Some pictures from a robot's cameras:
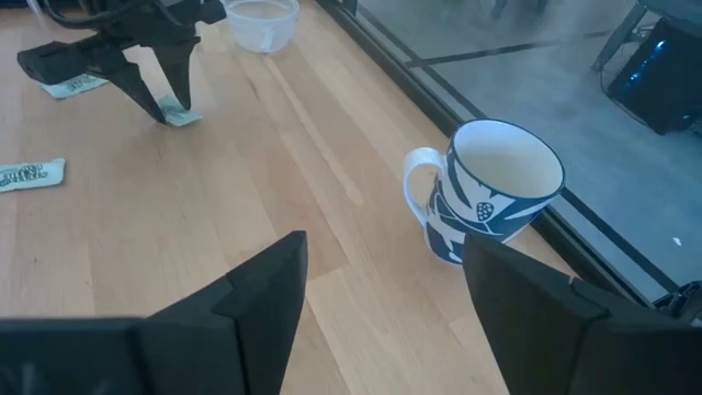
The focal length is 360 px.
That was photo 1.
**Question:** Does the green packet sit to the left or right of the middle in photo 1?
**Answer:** left

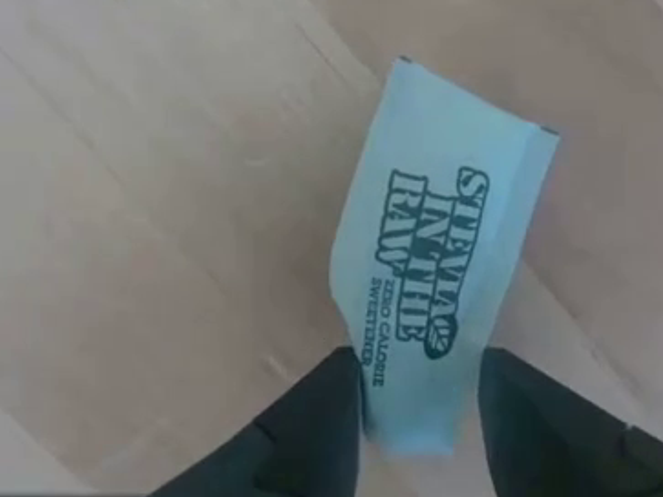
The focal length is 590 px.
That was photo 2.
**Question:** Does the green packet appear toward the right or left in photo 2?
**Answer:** right

